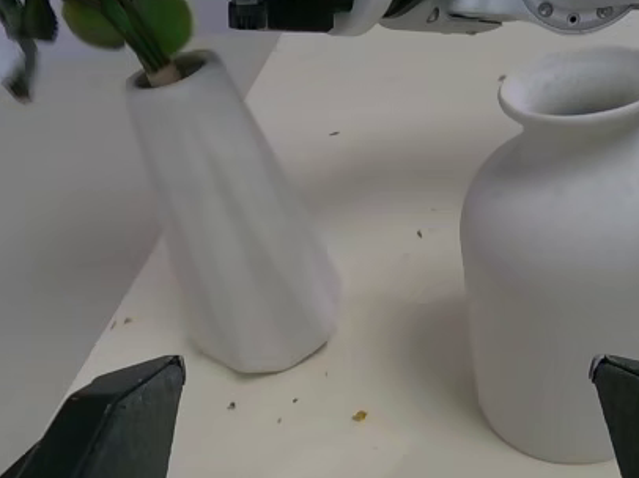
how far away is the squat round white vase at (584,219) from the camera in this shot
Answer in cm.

~17.7cm.

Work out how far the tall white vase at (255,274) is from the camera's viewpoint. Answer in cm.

~28.2cm.

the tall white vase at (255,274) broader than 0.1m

No.

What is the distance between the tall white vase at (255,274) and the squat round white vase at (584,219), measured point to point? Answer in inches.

~5.8in.

